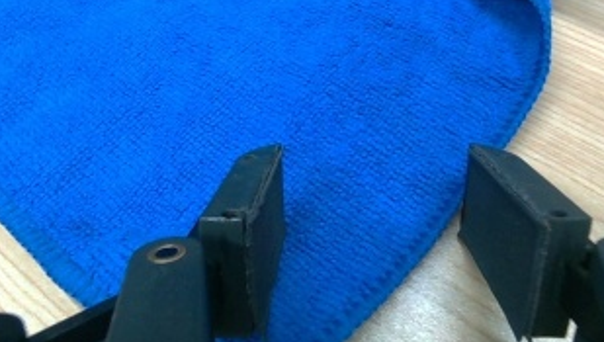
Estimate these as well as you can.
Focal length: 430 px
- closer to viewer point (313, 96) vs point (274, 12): Point (313, 96)
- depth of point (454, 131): 10.2cm
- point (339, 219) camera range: 9.6cm
